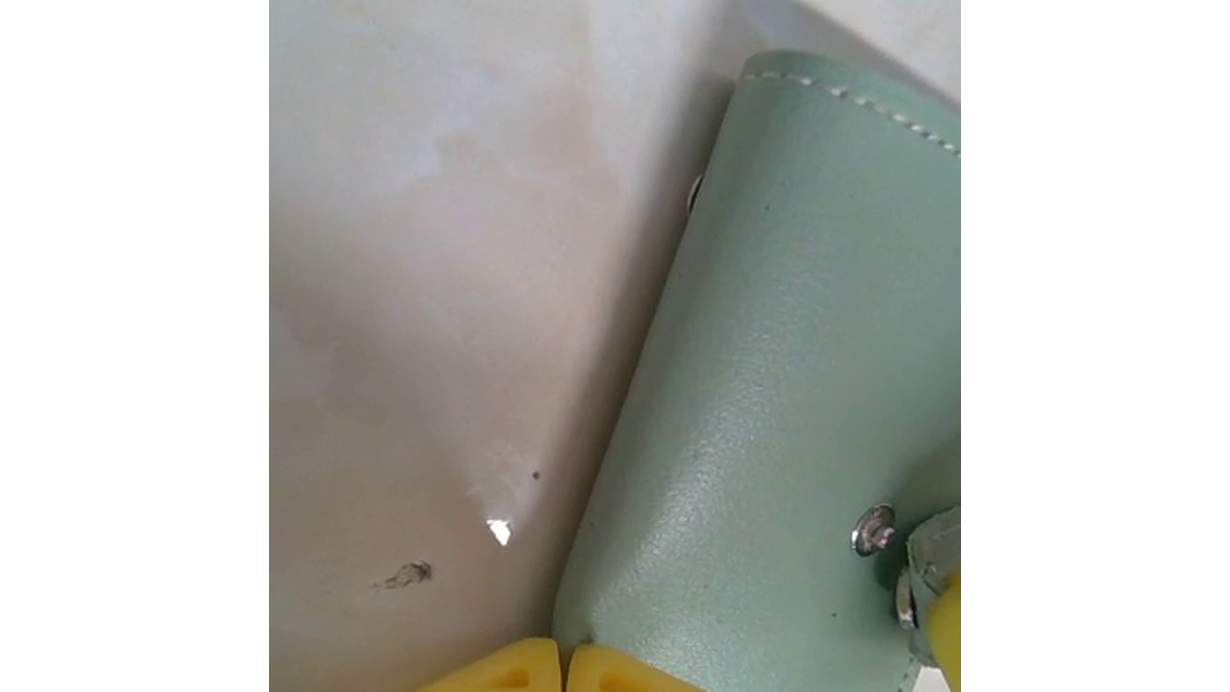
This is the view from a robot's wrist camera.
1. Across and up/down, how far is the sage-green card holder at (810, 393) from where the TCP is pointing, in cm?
3.0 centimeters right, then 3.5 centimeters up
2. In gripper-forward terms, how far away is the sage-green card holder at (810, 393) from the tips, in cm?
1.2 centimeters
